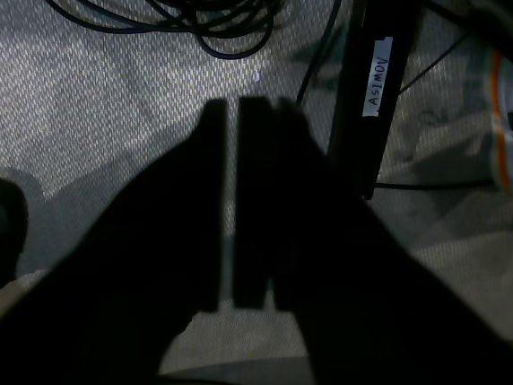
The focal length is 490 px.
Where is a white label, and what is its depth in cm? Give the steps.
Pixel: (381, 55)
Edge pixels: (370, 116), (384, 38)
Span in pixels = √((384 - 370)² + (116 - 38)²) = 79 px
Real span ≈ 10.3 cm
Depth = focal length · real span / span in pixels = 490 · 10.3 / 79 = 63.9 cm
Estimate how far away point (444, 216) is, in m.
0.84
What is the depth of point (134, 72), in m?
0.69
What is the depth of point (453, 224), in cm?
84.7
